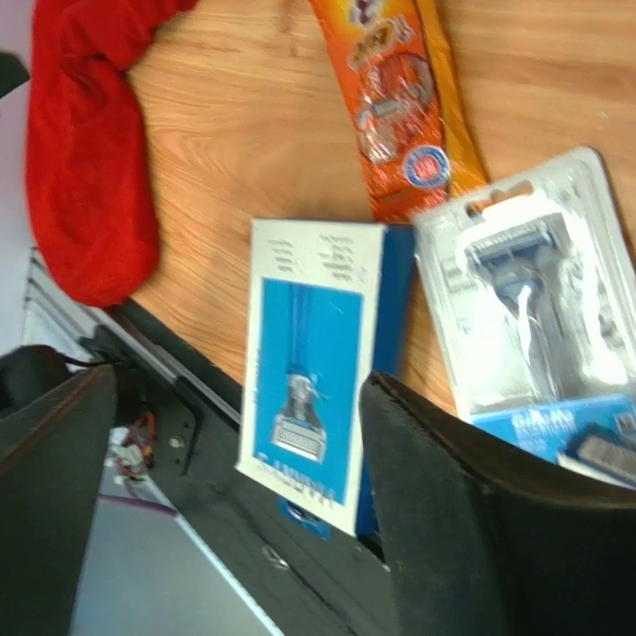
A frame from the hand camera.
Distance from the claw tips to the orange snack packet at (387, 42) is estimated at 25.1 cm.
From the fingertips, the distance to the white-faced razor box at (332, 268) comes to 21.4 cm.
In the gripper's forward direction, the gap from the tips to the razor pack at (540, 314) measures 9.9 cm.
In the left-right direction, the razor pack at (540, 314) is displaced from the claw by 15.2 cm right.
